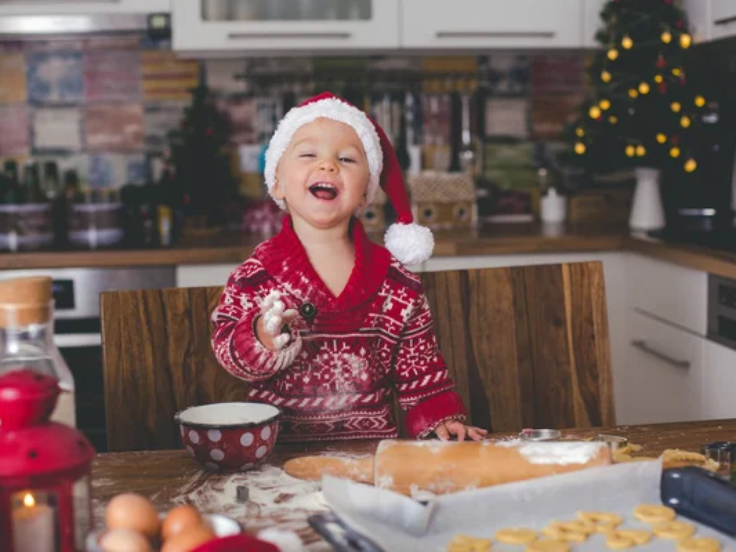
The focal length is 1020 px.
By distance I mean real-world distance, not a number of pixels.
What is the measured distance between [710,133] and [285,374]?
2053 mm

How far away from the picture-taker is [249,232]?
3006 millimetres

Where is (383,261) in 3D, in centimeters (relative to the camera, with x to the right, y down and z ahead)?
(2, -2, 135)

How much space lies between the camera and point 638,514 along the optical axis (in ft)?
2.88

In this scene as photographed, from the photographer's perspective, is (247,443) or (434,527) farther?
(247,443)

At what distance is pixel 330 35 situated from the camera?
2.82 m

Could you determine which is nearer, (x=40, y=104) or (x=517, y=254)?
(x=517, y=254)

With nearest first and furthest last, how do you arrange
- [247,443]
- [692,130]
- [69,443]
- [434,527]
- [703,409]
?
[69,443]
[434,527]
[247,443]
[703,409]
[692,130]

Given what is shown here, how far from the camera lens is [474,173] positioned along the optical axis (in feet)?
10.6

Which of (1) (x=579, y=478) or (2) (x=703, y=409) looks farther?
(2) (x=703, y=409)

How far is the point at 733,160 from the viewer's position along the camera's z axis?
2906 millimetres

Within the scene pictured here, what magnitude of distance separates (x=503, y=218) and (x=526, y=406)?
173cm

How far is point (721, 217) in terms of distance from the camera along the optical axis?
9.29ft

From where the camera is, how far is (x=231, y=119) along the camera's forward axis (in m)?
3.17

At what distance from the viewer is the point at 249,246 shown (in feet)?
8.52

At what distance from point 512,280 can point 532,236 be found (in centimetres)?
116

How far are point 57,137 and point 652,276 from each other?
1.82 metres

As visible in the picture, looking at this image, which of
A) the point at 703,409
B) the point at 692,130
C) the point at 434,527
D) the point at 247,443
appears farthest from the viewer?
the point at 692,130

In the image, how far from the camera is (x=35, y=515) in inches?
27.4

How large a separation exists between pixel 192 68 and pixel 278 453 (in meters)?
2.28

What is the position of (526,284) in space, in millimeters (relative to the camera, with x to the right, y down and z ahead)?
(243, 14, 1554)

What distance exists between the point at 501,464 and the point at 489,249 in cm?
172

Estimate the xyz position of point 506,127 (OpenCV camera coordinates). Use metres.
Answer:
(0.44, -0.48, 3.25)
